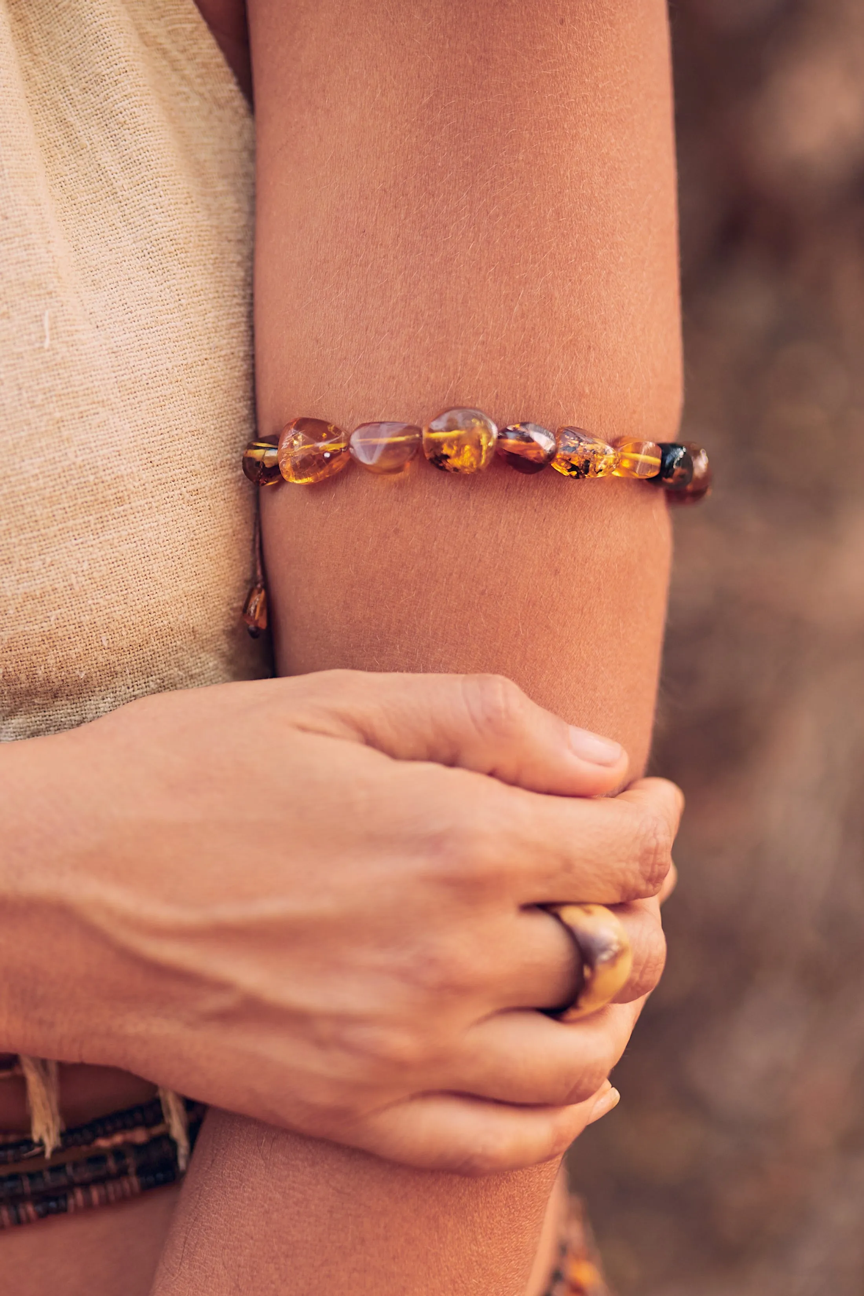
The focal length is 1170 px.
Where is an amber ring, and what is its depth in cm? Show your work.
Position in the image: (594, 957)
Edge pixels: (594, 905), (594, 1011)
Size in the image = 1011 - 905 = 106 px
Physical size ~ 2.0 cm
Depth = focal length * physical size / size in the image = 1170 * 2.0 / 106 = 22.1 cm
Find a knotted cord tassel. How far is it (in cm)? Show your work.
Position in the image: (43, 1101)
Edge pixels: (37, 1058), (49, 1155)
Size in the image = sqrt((49 - 37)**2 + (1155 - 1058)**2) = 98 px
Physical size ~ 2.1 cm
Depth = focal length * physical size / size in the image = 1170 * 2.1 / 98 = 25.1 cm
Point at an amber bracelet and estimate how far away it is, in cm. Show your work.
Position in the image: (461, 455)
Edge pixels: (244, 471), (702, 451)
Size in the image = sqrt((702 - 244)**2 + (471 - 451)**2) = 458 px
Physical size ~ 9.1 cm
Depth = focal length * physical size / size in the image = 1170 * 9.1 / 458 = 23.2 cm
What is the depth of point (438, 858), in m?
0.211
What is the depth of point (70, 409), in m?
0.232
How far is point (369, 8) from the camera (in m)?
0.225
